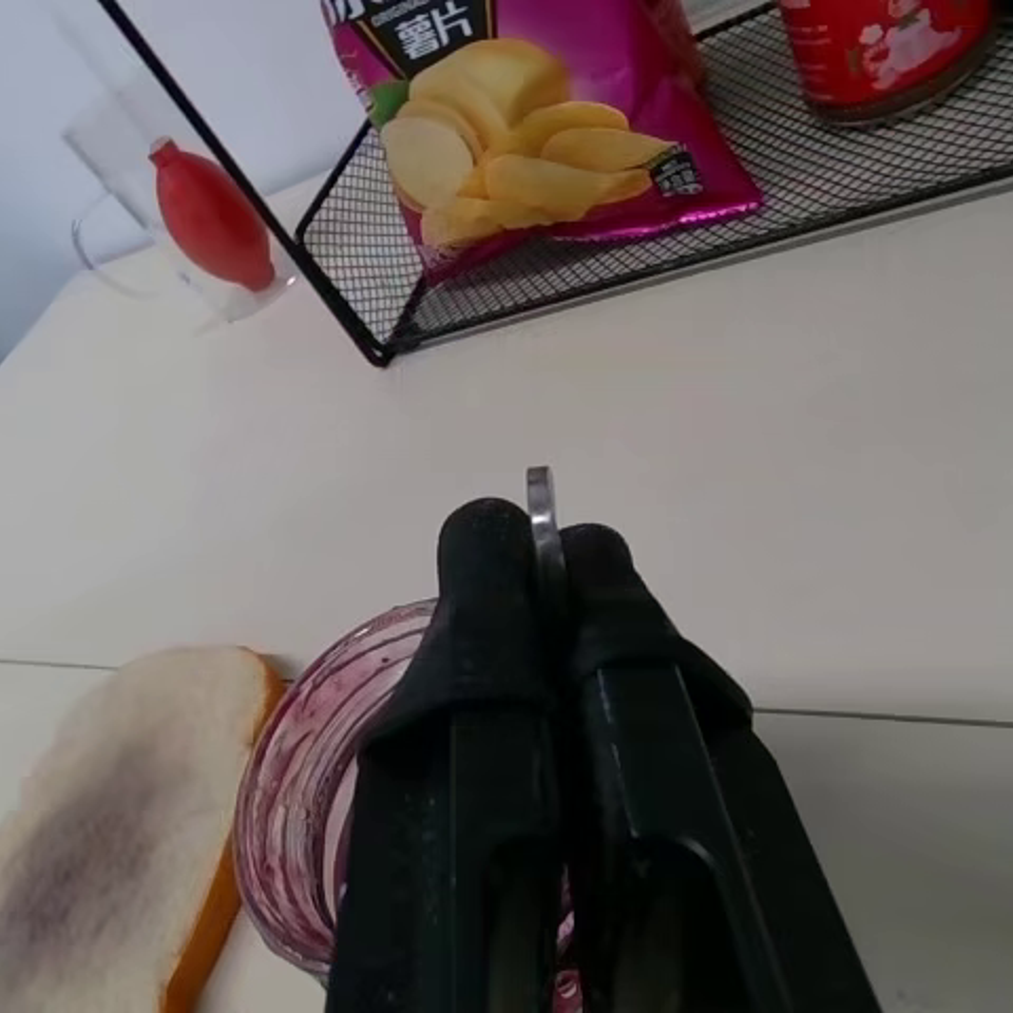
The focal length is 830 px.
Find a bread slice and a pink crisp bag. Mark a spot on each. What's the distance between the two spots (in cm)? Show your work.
Bread slice: at (102, 902), depth ≈ 22.0 cm
Pink crisp bag: at (528, 117), depth ≈ 26.7 cm
Gap in the image plane ≈ 26.1 cm
Depth gap = 26.7 - 22.0 = 4.7 cm
Total distance = sqrt(gap in the image plane^2 + depth gap^2) = sqrt(26.1^2 + 4.7^2) = 26.5 cm
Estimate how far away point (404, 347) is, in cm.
35.0
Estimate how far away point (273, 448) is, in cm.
36.1
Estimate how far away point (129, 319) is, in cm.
60.5
